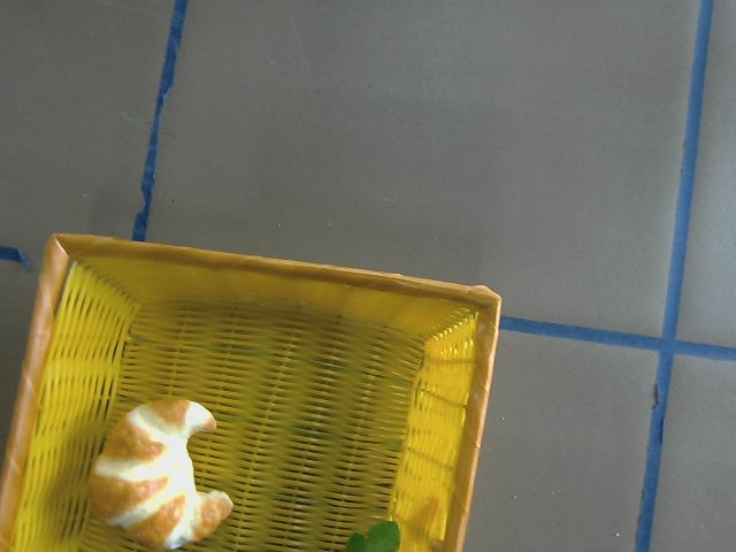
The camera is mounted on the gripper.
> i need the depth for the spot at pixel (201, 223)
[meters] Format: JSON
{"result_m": 0.399}
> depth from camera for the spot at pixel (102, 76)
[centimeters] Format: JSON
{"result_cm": 40.7}
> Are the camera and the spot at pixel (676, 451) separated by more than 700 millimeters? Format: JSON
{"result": false}
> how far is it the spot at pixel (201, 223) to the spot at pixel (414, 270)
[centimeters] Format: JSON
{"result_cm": 16.3}
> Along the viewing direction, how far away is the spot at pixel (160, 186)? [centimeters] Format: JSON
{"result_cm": 40.2}
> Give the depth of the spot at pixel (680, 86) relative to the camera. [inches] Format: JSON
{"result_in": 15.8}
